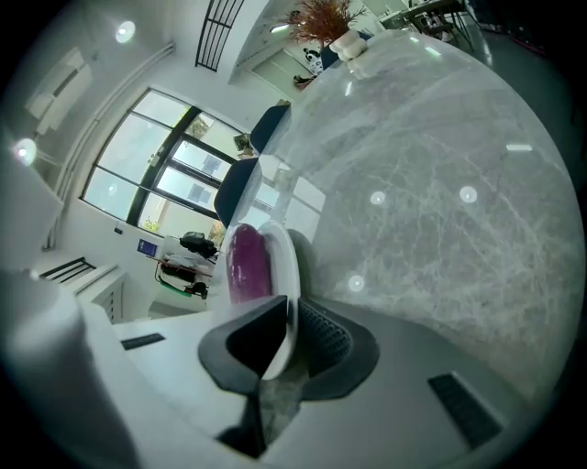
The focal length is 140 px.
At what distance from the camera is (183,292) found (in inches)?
96.72

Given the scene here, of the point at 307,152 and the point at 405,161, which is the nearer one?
the point at 405,161

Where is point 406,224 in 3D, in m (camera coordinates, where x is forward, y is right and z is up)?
(0.071, 0.071, 0.004)

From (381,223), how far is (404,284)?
0.042 metres

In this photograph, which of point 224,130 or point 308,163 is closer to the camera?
point 308,163

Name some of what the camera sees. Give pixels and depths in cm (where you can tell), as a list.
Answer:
- plate (283, 276)
- eggplant (245, 260): 14.0 cm

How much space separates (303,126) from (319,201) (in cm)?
27.2

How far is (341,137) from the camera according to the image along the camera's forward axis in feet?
0.508

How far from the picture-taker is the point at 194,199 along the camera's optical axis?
10.361 ft

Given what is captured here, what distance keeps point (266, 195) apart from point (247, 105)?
15.990ft

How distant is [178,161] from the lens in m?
2.782

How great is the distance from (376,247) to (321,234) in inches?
2.08

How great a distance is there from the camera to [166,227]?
2797mm

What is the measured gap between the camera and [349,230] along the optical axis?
4.11 inches

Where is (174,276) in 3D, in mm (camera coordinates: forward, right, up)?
(2382, -2514, -954)

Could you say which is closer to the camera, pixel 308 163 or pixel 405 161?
pixel 405 161

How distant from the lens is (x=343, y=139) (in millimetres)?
150

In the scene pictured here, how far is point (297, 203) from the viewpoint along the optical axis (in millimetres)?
181
